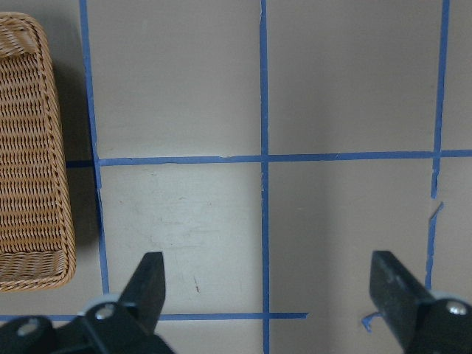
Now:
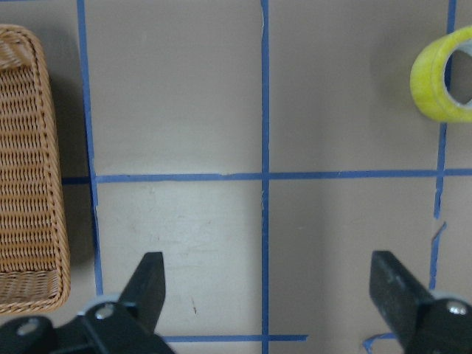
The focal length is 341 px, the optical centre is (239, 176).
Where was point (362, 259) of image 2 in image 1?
[360, 239]
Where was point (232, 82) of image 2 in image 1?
[231, 65]
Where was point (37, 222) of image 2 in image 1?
[42, 204]
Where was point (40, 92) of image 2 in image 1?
[43, 77]
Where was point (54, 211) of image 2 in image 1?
[59, 191]
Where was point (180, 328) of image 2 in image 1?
[183, 307]
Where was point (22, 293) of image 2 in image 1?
[29, 272]
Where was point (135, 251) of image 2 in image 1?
[138, 232]
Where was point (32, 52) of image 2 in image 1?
[35, 39]
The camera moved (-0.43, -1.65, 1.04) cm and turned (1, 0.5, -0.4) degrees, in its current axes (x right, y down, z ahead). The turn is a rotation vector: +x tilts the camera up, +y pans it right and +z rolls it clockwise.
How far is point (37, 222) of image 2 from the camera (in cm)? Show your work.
Same point in image 1: (42, 204)
Lens distortion: small
Corrected for the turn = (42, 204) rotated by (-1, -0.5, 0.4) degrees = (37, 209)
Disparity in y = 209 − 222 = -13 px
Pixels from centre = 209 − 176 = 33 px
Depth = (focal length × move down − pixels from centre × move ahead) ÷ disparity = (341 × (-1.65) − 33 × 1.04) ÷ (-13) = (-562.65 − 34.32) ÷ (-13) = -596.97 ÷ (-13) = 45.9 cm
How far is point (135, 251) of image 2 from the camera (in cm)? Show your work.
Same point in image 1: (138, 232)
Lens distortion: small
Corrected for the turn = (138, 232) rotated by (-1, -0.5, 0.4) degrees = (134, 238)
Disparity in y = 238 − 251 = -13 px
Pixels from centre = 238 − 176 = 62 px
Depth = (focal length × move down − pixels from centre × move ahead) ÷ disparity = (341 × (-1.65) − 62 × 1.04) ÷ (-13) = (-562.65 − 64.48) ÷ (-13) = -627.13 ÷ (-13) = 48.2 cm
